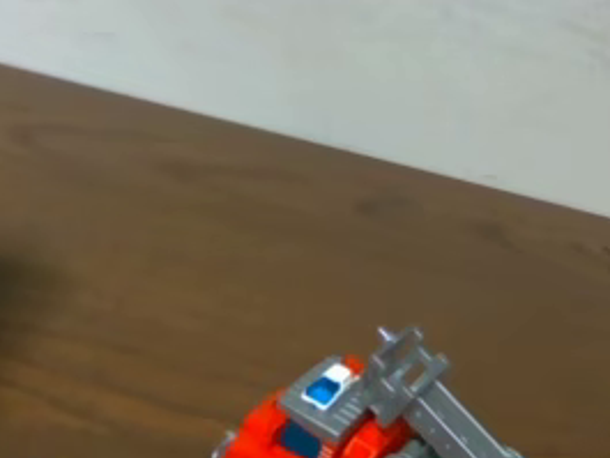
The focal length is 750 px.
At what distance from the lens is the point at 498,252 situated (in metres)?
0.517

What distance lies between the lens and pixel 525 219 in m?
0.570

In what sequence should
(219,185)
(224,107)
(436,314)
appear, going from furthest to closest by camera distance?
(224,107)
(219,185)
(436,314)

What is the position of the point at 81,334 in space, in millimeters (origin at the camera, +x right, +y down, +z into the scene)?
(-104, 51, 372)

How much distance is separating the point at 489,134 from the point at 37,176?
1.080 feet

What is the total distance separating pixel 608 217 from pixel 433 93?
18.4 centimetres

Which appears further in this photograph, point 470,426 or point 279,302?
point 279,302

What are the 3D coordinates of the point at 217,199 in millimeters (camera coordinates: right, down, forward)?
(-55, -19, 509)

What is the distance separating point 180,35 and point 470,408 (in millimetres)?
374

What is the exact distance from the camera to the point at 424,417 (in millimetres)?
242

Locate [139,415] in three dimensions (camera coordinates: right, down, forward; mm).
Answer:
(-70, 81, 333)

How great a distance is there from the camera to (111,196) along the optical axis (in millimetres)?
487

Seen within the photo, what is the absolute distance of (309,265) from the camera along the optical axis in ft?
1.506

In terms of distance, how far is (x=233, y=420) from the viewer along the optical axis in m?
0.338

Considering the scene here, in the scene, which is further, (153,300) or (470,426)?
(153,300)

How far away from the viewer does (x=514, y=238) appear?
540 millimetres

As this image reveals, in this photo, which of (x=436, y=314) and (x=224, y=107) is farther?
(x=224, y=107)

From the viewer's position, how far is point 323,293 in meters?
0.437

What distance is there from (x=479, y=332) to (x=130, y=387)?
19.8 cm

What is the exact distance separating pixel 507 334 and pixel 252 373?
158 millimetres

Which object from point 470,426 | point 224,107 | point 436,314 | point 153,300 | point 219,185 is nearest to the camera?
point 470,426

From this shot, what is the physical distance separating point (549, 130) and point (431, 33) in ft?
0.398

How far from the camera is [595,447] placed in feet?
1.173
